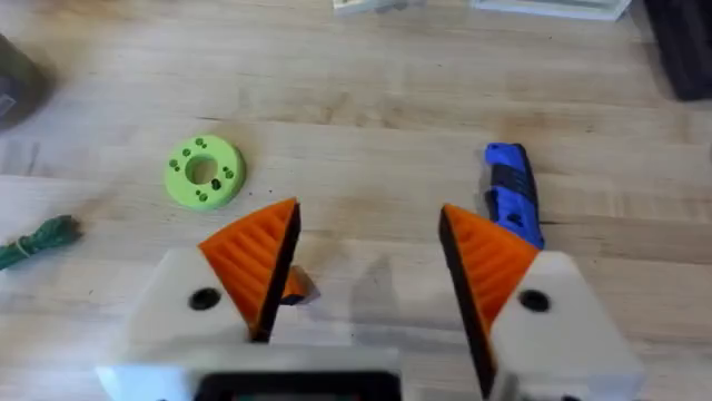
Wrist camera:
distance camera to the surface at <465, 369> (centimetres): 42.2
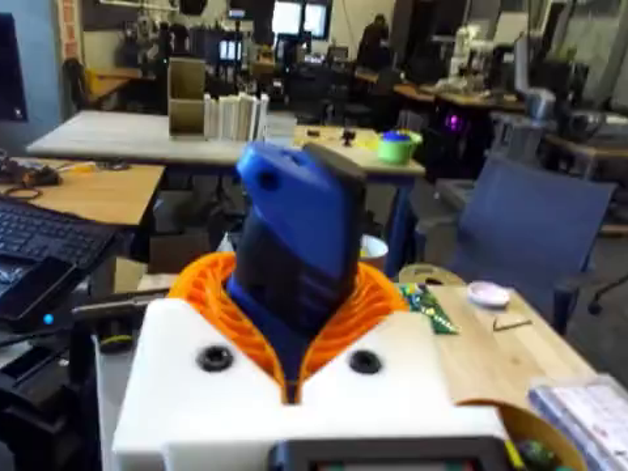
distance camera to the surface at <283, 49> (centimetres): 439.9
